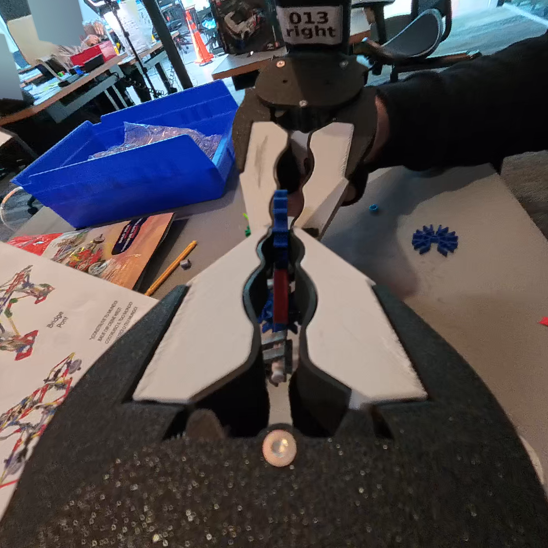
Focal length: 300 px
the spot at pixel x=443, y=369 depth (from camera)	7 centimeters.
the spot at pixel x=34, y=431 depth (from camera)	14 centimeters.
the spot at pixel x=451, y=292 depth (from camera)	23 centimeters.
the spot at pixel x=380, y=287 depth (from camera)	9 centimeters.
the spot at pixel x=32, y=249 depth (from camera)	48 centimeters.
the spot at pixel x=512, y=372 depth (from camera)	19 centimeters.
